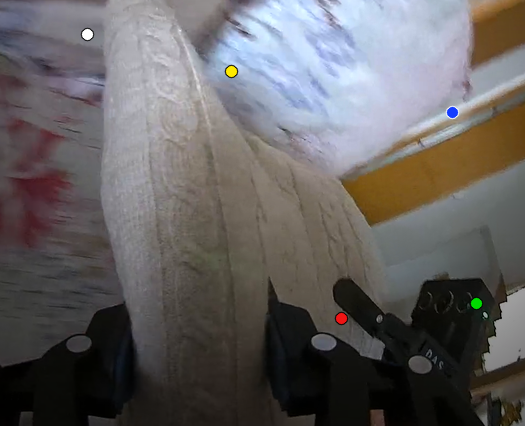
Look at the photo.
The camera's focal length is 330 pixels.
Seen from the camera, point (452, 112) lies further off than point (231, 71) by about 45.1 centimeters.
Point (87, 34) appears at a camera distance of 15.0 centimeters.
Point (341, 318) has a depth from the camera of 20.7 centimeters.
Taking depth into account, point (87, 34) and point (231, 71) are 15.2 centimeters apart.
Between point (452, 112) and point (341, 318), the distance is 76.6 centimeters.
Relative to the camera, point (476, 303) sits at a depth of 23.4 centimeters.
